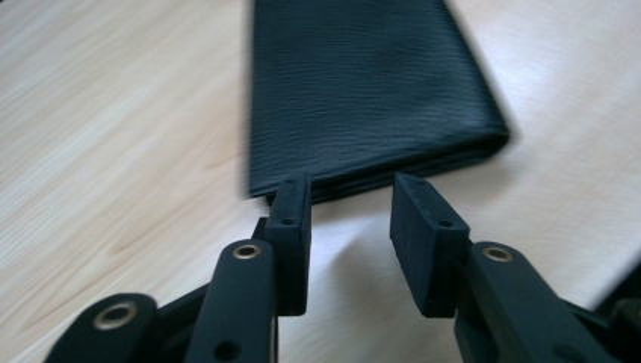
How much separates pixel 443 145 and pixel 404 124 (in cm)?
1.8

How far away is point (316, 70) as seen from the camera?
6.16 inches

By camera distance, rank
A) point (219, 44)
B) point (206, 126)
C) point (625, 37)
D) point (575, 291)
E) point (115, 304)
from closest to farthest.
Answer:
point (115, 304)
point (575, 291)
point (625, 37)
point (206, 126)
point (219, 44)

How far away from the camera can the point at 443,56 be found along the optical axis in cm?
13.8

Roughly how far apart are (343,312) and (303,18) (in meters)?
0.15

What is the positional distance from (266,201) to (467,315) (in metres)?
0.09

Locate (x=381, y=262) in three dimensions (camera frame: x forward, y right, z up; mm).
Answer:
(113, 22, -28)

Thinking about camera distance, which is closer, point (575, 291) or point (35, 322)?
point (575, 291)

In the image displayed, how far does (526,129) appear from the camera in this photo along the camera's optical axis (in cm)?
11.8

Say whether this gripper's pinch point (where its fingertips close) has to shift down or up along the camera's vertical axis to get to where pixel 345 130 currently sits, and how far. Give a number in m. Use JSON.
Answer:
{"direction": "up", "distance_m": 0.027}

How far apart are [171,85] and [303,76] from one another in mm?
94

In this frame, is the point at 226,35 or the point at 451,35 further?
the point at 226,35

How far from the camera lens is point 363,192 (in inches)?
5.02

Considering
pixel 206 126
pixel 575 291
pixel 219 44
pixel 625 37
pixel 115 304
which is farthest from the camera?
pixel 219 44

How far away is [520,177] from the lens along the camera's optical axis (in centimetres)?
11.1

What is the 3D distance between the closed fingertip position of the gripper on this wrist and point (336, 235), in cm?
1.8

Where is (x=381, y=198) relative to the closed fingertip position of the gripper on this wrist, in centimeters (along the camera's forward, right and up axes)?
(1.1, 1.3, 0.0)

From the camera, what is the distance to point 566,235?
99 millimetres

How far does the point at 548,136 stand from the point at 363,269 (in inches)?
3.16

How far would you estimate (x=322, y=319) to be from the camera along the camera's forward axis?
0.11m

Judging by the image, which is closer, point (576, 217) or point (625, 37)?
point (576, 217)

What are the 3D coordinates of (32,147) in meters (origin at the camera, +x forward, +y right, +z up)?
(0.219, -0.194, 0.023)

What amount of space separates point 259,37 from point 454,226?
0.521 ft

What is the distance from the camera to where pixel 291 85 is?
0.16 meters

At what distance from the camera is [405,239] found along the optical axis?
0.09 m

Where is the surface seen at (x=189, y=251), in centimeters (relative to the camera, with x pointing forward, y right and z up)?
(14.2, -5.6, -3.1)

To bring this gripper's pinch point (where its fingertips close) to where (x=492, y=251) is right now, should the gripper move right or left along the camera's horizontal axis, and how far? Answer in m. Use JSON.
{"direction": "right", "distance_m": 0.026}
